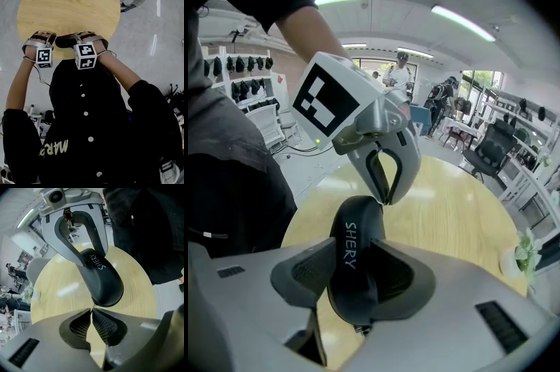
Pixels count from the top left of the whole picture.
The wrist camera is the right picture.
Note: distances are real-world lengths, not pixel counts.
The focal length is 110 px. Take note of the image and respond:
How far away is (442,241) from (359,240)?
0.527 feet

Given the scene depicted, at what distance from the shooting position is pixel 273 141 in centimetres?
107.7

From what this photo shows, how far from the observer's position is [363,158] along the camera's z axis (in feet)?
0.486

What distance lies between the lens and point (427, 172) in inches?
12.42

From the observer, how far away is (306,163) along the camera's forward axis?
1449 millimetres

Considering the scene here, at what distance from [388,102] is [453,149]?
3.556 meters

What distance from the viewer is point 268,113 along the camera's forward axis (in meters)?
0.842

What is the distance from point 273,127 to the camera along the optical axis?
993mm

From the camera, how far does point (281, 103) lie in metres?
1.519

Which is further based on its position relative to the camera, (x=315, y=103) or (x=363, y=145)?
(x=363, y=145)

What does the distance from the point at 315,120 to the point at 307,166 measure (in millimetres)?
1610

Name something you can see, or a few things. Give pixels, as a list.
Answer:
- small potted plant (525,254)

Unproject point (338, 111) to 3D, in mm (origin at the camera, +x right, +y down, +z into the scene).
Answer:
(-30, -67, 83)

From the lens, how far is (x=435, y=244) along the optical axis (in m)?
0.170

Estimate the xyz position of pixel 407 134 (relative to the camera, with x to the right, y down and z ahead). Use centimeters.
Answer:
(3.7, -5.4, 11.1)

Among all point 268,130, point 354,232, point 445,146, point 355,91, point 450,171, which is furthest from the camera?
point 445,146

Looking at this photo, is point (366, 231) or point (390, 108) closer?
point (390, 108)

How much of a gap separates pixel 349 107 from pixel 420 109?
1874 millimetres
